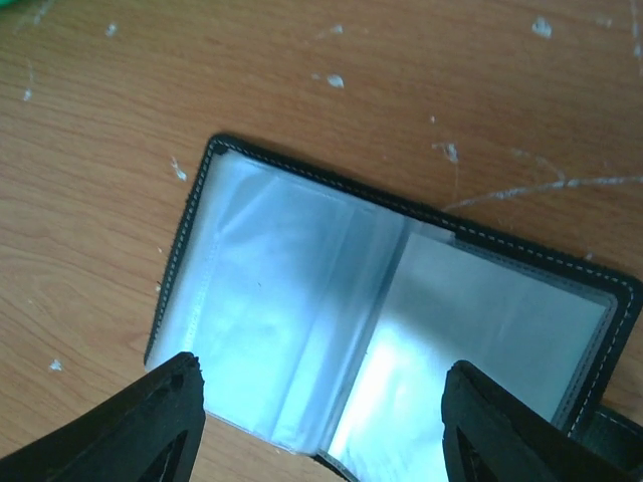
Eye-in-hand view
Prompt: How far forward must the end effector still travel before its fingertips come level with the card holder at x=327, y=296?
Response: 4.1 cm.

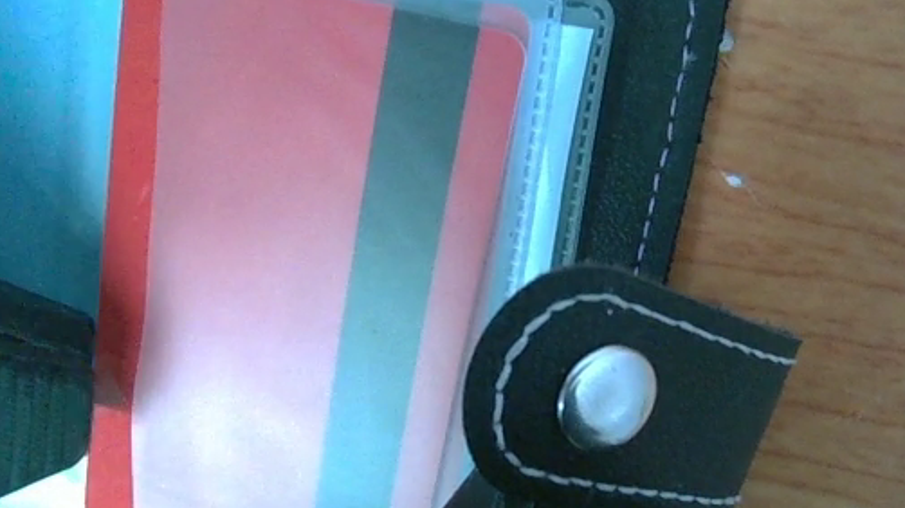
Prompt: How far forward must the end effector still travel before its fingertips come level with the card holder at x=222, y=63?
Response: 2.0 cm.

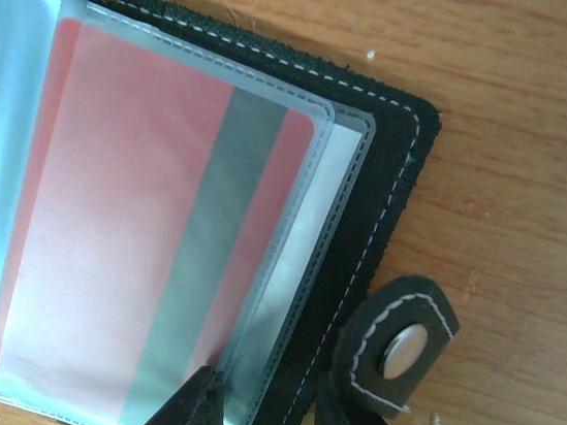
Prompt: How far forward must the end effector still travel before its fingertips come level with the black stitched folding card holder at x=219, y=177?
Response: 0.7 cm.

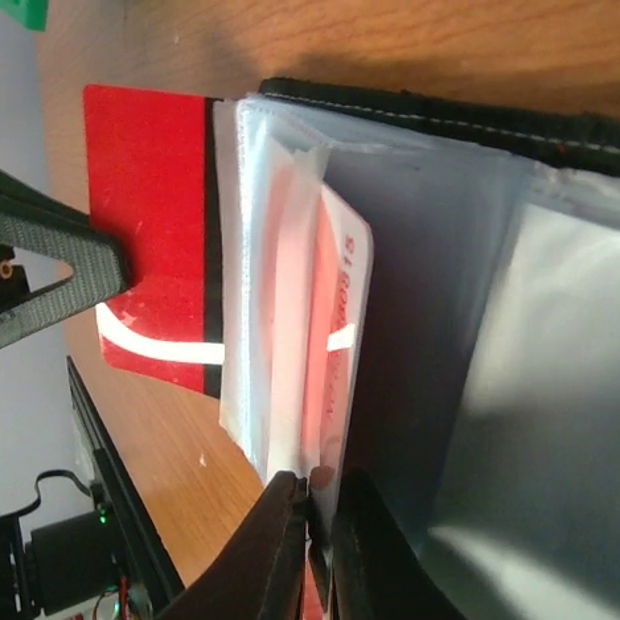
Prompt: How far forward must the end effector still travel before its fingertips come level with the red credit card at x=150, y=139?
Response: 6.9 cm.

